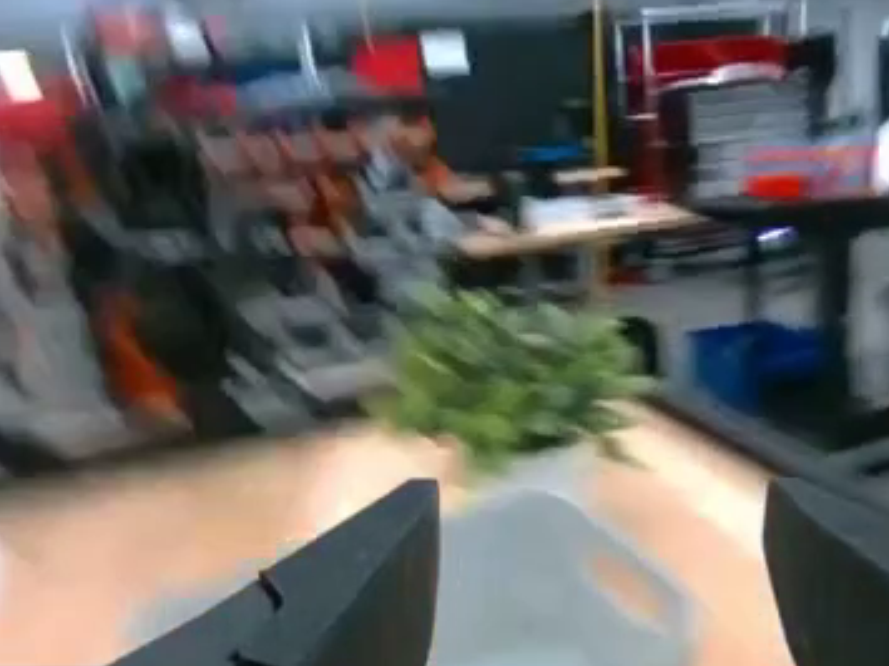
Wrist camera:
The arm's lateral step to align the jaws with the plant at (513, 375) is 0.015 metres left.
Along the tool axis, the plant at (513, 375) sits beyond the tool tip by 0.322 metres.
